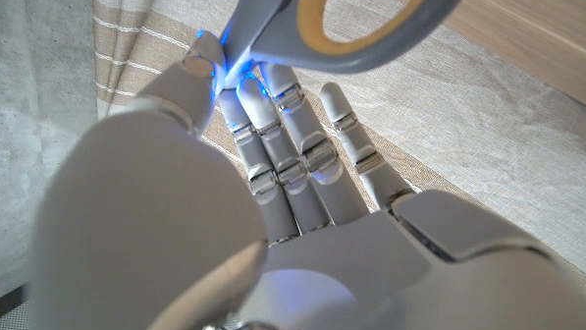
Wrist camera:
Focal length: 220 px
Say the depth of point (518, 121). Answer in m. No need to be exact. 0.43 m
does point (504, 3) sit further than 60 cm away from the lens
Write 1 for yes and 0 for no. 0
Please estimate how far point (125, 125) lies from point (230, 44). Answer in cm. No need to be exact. 7 cm
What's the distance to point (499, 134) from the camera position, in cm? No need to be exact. 44 cm
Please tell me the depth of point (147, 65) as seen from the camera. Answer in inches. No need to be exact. 28 in
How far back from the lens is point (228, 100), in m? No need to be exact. 0.12 m
